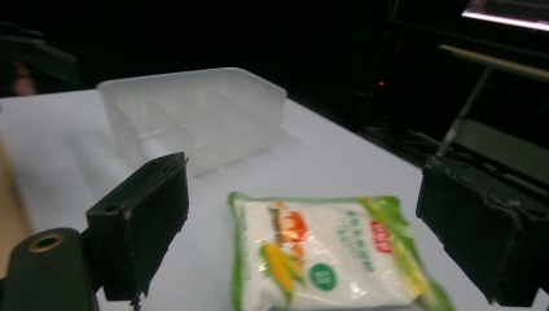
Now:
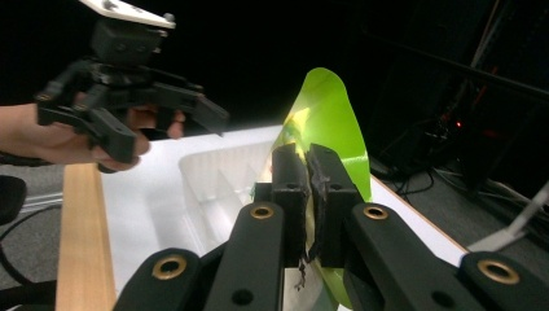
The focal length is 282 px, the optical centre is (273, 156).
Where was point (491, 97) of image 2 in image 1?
[405, 56]
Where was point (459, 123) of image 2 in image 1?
[381, 82]
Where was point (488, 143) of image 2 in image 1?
[407, 98]
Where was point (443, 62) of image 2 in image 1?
[363, 16]
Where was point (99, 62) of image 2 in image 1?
moved
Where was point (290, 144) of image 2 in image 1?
moved
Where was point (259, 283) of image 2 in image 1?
on the gripper
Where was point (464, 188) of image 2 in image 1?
[391, 140]
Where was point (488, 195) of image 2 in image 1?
[411, 143]
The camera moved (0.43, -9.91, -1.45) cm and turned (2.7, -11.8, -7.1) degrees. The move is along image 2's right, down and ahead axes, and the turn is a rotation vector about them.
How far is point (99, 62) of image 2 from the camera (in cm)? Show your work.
Match in image 1: it moved, so can't triangulate
Estimated depth ≈ 24.5 cm
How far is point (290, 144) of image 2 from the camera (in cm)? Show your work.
Match in image 1: it moved, so can't triangulate
Estimated depth ≈ 11.5 cm
